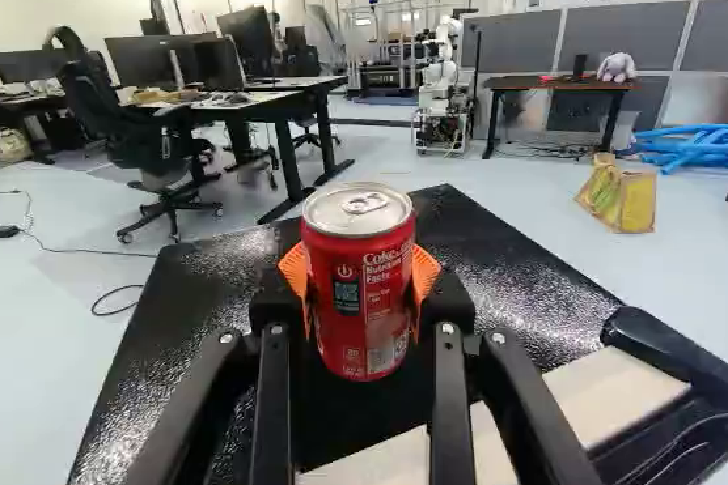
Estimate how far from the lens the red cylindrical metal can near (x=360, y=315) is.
About 16.0 cm.
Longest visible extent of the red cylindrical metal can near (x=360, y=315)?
About 11.4 cm.
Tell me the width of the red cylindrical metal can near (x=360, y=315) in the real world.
About 5.0 cm.
